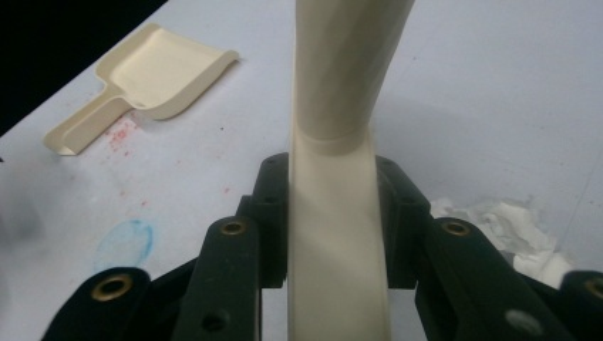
Prompt: please estimate depth for the spot at pixel (522, 264)
Report lengths in inches. Just the number.
Response: 5.5

Prompt: does the spot at pixel (350, 223) sit further than 4 in away from the lens
Response: no

Prompt: Distance of the spot at pixel (367, 161) from the lens? Report lengths in inches. Just the number.
Response: 3.8

Prompt: Along the viewing direction, how far away is the spot at pixel (198, 148)? Report lengths in inches. Just the number.
Response: 9.9

Prompt: Along the viewing direction, how far away is the spot at pixel (369, 157)? Report lengths in inches. Just the number.
Response: 3.8

